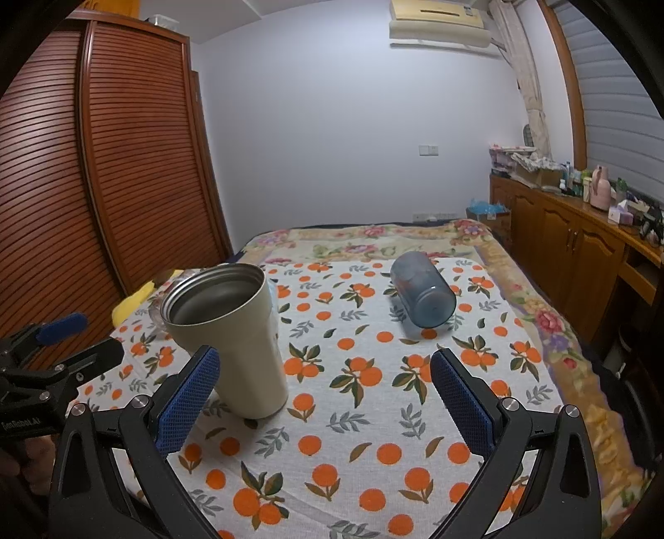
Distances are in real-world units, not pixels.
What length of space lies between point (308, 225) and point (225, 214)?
0.866 m

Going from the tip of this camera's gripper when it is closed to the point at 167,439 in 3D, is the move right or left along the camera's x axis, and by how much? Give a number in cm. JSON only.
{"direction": "left", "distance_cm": 5.1}

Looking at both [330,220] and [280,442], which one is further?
[330,220]

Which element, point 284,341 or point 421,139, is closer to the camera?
point 284,341

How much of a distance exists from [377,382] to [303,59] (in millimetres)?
2367

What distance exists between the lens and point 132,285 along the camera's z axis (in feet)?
2.538

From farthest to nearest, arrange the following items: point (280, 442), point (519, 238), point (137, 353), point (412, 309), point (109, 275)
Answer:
point (519, 238) > point (109, 275) > point (137, 353) > point (412, 309) > point (280, 442)

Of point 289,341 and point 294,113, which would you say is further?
point 294,113

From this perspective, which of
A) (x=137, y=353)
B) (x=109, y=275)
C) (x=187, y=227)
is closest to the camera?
(x=137, y=353)

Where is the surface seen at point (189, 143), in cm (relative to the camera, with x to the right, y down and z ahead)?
(-71.7, -69.8, 108.7)

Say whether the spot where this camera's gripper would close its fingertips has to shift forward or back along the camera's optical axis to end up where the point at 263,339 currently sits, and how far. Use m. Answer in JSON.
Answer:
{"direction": "forward", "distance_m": 0.055}

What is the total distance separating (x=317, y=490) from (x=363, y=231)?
135.9 cm

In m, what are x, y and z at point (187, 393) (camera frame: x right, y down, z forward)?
(-0.049, 0.043, 0.075)

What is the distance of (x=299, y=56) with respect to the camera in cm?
157.6

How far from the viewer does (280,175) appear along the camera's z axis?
2146mm

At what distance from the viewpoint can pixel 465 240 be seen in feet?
3.708

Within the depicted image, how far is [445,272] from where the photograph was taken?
41.5 cm

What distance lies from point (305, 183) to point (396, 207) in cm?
83.1

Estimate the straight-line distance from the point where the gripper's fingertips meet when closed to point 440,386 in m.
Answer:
0.061

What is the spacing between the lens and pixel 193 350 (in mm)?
156

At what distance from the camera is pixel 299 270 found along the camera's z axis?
489 mm

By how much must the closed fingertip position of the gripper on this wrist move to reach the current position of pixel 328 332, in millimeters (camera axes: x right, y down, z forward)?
(4, 38, 196)

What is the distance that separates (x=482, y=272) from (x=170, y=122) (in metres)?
1.374

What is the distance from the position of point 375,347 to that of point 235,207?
2.389 metres

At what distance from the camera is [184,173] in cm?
108.0

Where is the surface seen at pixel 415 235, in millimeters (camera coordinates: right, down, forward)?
(478, -210, 1289)

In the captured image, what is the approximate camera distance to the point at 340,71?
1.619m
